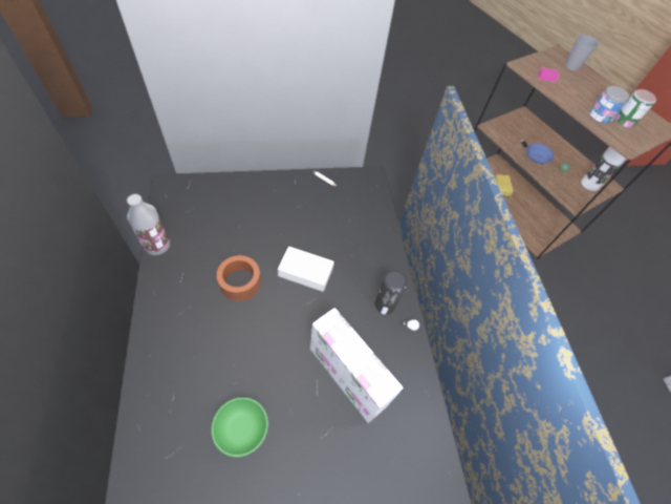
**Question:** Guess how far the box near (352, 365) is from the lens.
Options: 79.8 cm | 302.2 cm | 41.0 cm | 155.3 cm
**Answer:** 79.8 cm

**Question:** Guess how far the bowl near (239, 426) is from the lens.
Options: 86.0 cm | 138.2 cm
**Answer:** 86.0 cm

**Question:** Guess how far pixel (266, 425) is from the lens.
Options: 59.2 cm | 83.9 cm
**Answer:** 83.9 cm

